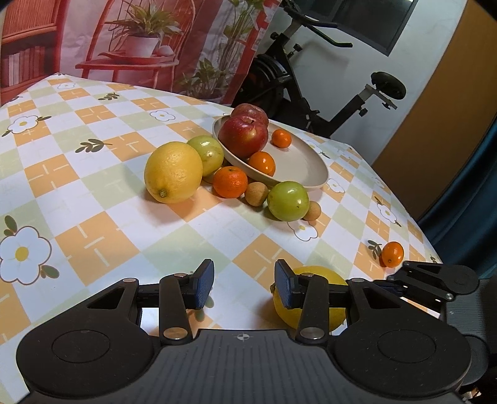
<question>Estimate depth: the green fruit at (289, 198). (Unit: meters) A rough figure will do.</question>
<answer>Roughly 0.24 m</answer>
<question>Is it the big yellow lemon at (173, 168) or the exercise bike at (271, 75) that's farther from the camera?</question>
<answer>The exercise bike</answer>
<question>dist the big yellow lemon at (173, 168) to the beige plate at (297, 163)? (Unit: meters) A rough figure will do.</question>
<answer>Roughly 0.25 m</answer>
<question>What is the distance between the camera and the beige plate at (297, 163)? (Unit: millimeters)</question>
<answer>Roughly 385 mm</answer>
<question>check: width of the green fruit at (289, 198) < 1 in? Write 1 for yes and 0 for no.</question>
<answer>0</answer>
